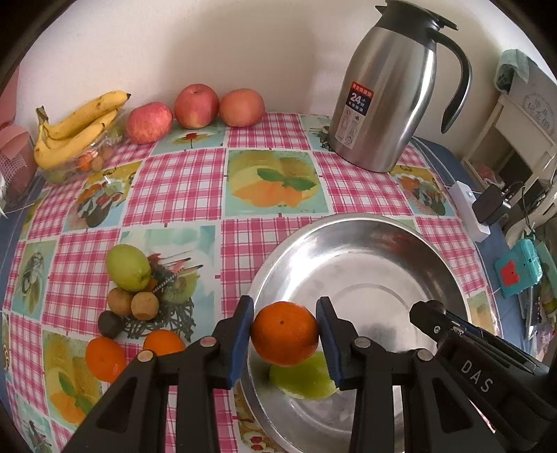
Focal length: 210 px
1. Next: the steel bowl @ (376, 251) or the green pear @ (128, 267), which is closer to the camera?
green pear
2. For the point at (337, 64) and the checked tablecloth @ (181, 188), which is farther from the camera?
point at (337, 64)
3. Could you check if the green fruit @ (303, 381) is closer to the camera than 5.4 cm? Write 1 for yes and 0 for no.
0
